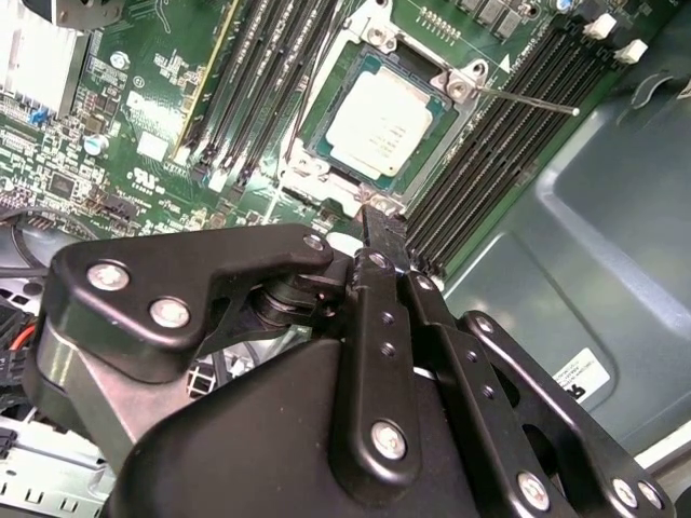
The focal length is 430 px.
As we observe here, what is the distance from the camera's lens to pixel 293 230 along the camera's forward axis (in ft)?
0.378

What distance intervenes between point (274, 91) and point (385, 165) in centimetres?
6.6

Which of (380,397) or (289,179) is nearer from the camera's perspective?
(380,397)

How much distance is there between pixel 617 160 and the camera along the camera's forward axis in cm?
19.6

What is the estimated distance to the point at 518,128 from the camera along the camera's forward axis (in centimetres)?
21.8

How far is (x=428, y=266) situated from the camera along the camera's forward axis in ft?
0.819

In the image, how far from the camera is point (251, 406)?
0.065m

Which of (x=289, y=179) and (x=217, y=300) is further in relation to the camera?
(x=289, y=179)

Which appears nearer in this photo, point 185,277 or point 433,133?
point 185,277

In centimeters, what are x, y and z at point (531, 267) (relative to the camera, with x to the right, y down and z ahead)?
(9.2, 0.5, 21.0)

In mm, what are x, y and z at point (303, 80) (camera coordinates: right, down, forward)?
(-19, -85, 204)

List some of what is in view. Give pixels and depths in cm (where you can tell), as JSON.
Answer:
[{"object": "thin locking lever", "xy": [529, 100]}, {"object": "cpu", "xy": [381, 122], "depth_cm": 20.9}]

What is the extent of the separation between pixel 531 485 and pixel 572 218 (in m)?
0.165

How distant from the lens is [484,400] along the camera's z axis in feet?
0.270

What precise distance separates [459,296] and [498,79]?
120mm

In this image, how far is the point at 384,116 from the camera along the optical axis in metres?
0.207

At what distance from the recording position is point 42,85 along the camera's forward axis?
0.644 feet

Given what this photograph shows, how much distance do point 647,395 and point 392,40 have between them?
17.2 centimetres
